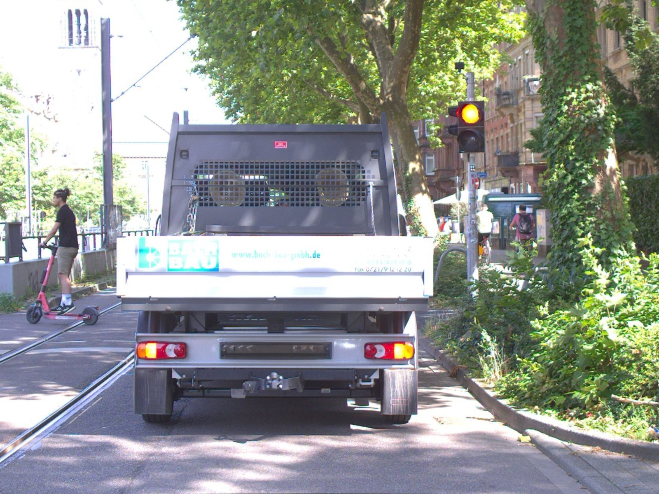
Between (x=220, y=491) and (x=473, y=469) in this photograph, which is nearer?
(x=220, y=491)

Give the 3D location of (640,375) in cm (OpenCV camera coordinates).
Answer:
(210, 86, 958)

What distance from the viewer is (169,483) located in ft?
27.1

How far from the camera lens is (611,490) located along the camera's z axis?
785 cm

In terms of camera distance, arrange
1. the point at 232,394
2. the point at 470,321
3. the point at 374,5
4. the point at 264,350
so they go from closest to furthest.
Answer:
the point at 264,350, the point at 232,394, the point at 470,321, the point at 374,5

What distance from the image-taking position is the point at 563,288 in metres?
13.3

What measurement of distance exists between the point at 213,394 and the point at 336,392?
3.01 feet

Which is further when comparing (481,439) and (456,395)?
(456,395)

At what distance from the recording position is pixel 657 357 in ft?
31.0

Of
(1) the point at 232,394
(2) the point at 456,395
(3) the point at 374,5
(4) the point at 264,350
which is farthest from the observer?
(3) the point at 374,5

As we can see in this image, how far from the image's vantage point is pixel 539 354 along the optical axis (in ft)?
40.8

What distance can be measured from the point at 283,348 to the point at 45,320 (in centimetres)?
1231

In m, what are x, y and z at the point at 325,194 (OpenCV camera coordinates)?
(-0.03, -0.43, 11.62)

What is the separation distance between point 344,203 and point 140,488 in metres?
4.12

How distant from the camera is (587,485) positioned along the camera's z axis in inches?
320

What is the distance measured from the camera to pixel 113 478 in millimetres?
8437

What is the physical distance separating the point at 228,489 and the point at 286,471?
25.0 inches

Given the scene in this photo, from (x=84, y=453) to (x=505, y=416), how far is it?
3.42 meters

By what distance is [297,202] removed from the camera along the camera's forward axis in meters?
11.6

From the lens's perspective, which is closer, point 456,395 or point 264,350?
point 264,350

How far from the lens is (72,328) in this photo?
2011 centimetres

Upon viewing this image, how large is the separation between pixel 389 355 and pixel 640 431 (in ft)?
5.64

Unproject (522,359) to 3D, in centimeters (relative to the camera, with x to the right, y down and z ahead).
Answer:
(178, 103, 1306)
